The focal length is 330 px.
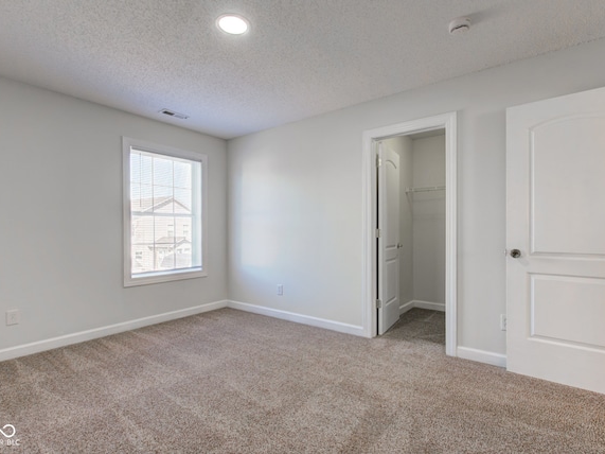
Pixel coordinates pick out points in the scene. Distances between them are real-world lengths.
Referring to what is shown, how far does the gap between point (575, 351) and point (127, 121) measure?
185 inches

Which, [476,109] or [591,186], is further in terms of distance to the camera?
[476,109]

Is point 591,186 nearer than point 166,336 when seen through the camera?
Yes

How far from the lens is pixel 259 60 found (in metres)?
2.59

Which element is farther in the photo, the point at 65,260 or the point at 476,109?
the point at 65,260

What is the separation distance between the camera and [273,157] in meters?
4.28

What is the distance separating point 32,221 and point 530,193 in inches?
168

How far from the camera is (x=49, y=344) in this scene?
124 inches

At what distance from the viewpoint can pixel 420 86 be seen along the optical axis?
9.98ft

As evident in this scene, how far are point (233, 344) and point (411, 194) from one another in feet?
10.7

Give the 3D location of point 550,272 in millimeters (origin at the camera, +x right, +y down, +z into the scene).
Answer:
(1831, 332, 2355)

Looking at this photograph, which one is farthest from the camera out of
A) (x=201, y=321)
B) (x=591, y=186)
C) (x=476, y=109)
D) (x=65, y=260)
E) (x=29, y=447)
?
(x=201, y=321)

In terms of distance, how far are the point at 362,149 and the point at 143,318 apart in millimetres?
3184

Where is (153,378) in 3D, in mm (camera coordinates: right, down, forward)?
(-1145, 1160, 2530)

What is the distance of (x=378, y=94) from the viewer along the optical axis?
10.6ft

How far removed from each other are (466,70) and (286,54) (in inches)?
60.4

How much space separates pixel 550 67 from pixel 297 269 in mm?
3081

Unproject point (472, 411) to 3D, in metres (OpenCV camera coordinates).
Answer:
(1.06, 1.15, 2.00)

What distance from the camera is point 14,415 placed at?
204 centimetres

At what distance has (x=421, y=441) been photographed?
173 cm

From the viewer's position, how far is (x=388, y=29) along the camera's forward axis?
7.13 feet

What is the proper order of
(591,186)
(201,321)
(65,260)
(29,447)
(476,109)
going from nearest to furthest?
(29,447)
(591,186)
(476,109)
(65,260)
(201,321)

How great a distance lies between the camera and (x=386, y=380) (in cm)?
243
